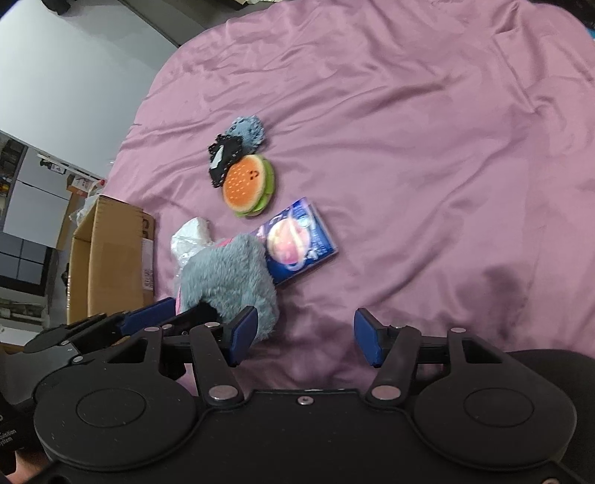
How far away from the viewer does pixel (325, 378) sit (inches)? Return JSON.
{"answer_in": 7.6}

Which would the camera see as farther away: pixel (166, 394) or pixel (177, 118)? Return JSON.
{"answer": "pixel (177, 118)"}

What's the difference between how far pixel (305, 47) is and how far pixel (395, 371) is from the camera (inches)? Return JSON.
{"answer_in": 9.3}

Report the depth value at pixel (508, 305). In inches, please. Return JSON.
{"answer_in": 5.9}

